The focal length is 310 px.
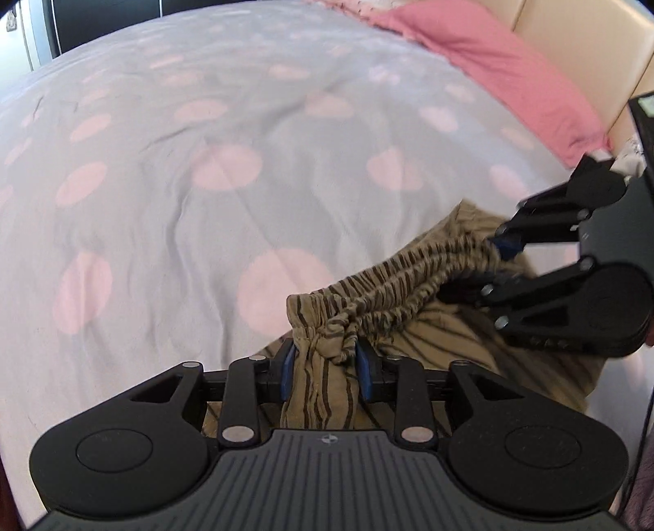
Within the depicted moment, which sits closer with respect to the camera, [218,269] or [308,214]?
[218,269]

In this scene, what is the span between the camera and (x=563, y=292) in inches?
4.55

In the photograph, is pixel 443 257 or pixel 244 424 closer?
pixel 244 424

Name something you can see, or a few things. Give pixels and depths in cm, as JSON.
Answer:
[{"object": "bed cover", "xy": [245, 171], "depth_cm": 26.9}, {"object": "striped cloth", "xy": [393, 293], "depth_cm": 15.5}]

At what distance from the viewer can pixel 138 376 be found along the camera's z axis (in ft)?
0.521

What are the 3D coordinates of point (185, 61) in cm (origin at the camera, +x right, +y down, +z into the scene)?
(-27.2, -40.0, 42.4)

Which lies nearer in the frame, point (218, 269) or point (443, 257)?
point (443, 257)

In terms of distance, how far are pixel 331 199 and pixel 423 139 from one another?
0.176 metres

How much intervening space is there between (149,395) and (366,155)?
299 mm

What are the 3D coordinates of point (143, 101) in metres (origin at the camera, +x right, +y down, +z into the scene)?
(-0.274, -0.253, 0.334)

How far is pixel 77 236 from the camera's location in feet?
0.669

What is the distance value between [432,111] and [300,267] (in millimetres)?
352

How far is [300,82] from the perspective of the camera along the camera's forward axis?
391mm

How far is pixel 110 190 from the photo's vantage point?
23.7 centimetres

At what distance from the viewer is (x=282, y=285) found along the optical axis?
21.2cm

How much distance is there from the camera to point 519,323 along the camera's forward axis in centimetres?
12.4

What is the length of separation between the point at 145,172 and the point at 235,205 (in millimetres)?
114

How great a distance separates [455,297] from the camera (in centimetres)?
17.4
